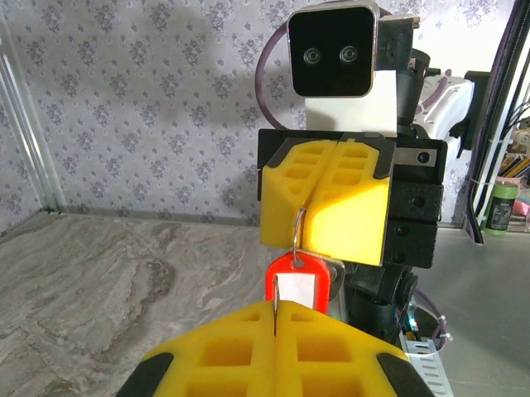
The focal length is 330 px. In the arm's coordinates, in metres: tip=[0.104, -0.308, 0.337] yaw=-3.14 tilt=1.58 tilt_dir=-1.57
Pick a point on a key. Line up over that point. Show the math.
Key: pixel (274, 308)
Spot straight below the gripper: below the image
Error right in the image ≈ 0.000 m
Error up in the image ≈ -0.006 m (measured parallel to the ground, though from here the point appears above the landing spot)
Image right, in the arm's axes = (cos(yaw), sin(yaw)) = (cos(-3.14), sin(-3.14)) = (-1.000, -0.002)
Image up, in the arm's axes = (-sin(yaw), cos(yaw)) = (0.002, -1.000)
Move = error right × image right + error up × image up = 0.000 × (-1.000, -0.002) + (-0.006) × (0.002, -1.000) = (0.000, 0.006) m
Target = tip + move = (0.104, -0.308) + (0.000, 0.006) = (0.104, -0.302) m
Distance to move = √(0.000² + 0.006²) = 0.006 m
Lined up to begin with (within 0.02 m)? 0.006 < 0.02, so yes
